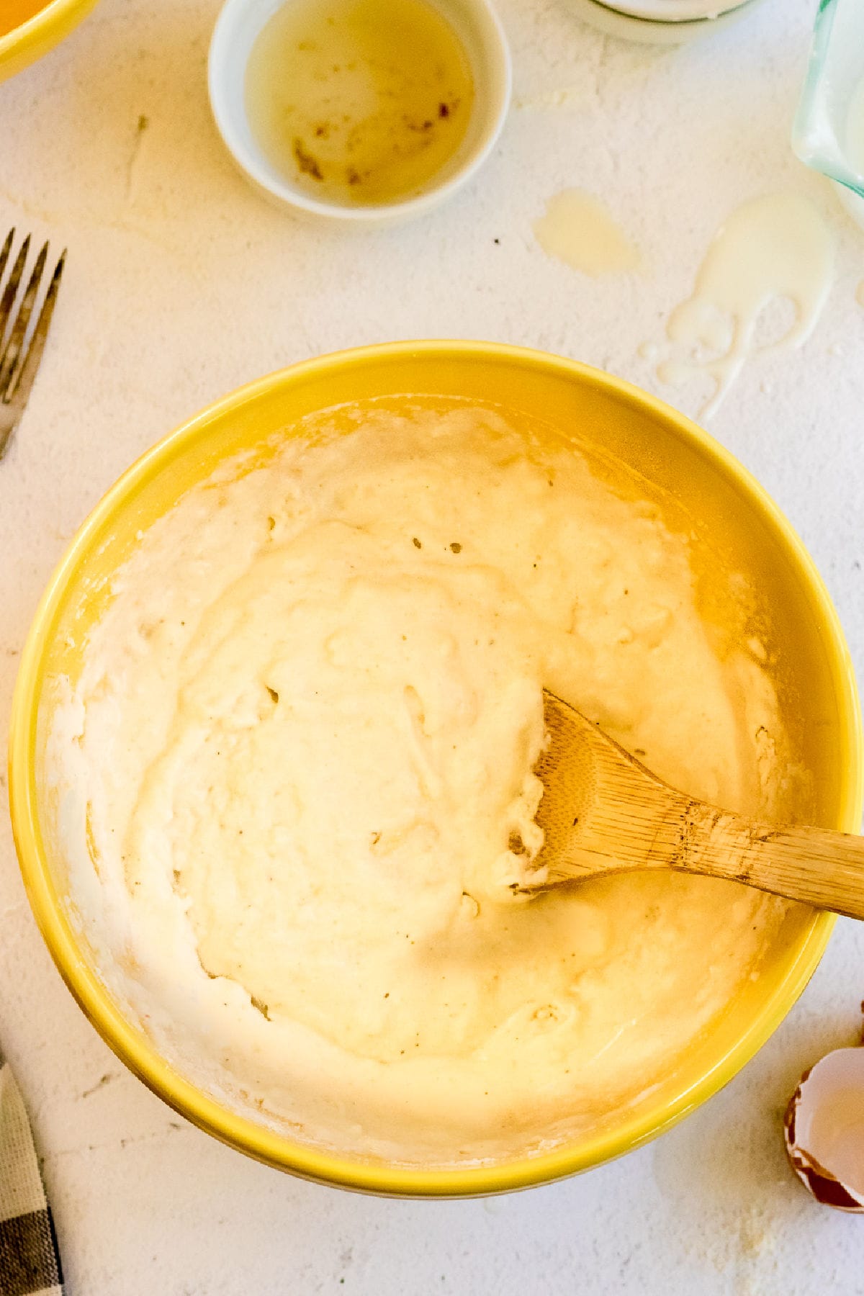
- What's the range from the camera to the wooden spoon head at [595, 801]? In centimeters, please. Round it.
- The wooden spoon head at [595, 801] sits about 42 cm away.
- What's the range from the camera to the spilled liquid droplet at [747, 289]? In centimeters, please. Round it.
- The spilled liquid droplet at [747, 289] sits about 48 cm away.
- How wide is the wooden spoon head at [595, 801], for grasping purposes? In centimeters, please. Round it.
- That'd be about 5 cm.
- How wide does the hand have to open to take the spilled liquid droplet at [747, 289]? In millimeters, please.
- Best guess: 37 mm.
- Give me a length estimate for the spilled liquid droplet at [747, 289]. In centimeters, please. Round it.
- Looks like 6 cm.
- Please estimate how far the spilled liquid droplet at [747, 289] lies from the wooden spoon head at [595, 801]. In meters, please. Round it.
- It comes to 0.16 m.
